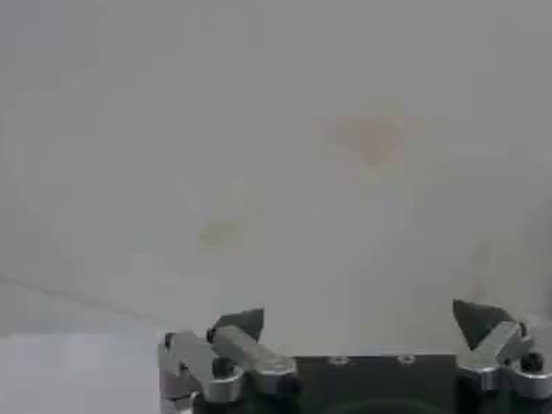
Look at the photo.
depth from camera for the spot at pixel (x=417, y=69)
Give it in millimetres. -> 613 millimetres
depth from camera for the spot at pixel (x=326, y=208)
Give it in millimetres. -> 635 millimetres
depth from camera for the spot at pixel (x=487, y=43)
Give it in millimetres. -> 606 millimetres
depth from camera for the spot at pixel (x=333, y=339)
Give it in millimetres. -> 650 millimetres
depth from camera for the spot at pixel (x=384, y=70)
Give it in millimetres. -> 615 millimetres
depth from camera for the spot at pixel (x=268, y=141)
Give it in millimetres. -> 630 millimetres
